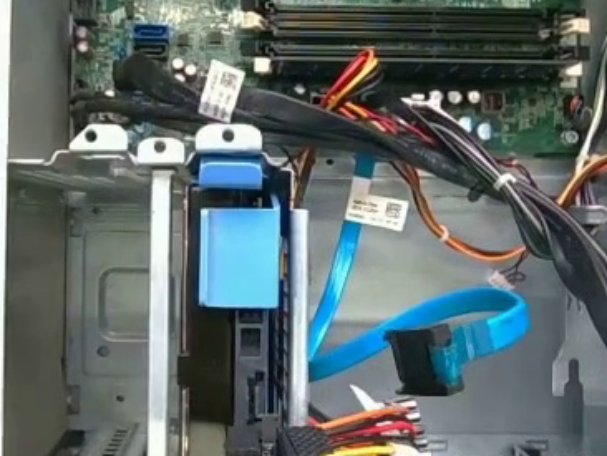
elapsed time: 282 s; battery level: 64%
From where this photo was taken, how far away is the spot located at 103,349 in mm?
~319 mm.

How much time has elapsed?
The elapsed time is 282 s.

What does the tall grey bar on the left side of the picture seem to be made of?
It seems to be made of metal.

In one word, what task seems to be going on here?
Repair

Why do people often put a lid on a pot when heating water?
A lid keeps heat in, so the water boils faster.

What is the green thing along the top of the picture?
A circuit board

